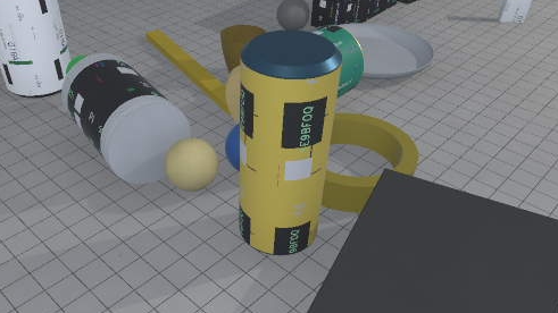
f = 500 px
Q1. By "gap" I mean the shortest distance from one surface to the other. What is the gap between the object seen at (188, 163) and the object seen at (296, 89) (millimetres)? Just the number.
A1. 33

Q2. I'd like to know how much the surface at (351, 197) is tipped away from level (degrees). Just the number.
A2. 90

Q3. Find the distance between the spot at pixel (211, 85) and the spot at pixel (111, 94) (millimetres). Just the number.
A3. 147

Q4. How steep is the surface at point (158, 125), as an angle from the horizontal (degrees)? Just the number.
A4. 90

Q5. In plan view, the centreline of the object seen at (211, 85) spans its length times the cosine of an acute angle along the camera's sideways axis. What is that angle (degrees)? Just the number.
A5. 56

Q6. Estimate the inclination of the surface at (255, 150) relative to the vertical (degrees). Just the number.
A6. 0

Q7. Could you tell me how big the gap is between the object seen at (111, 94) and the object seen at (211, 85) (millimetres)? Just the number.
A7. 69

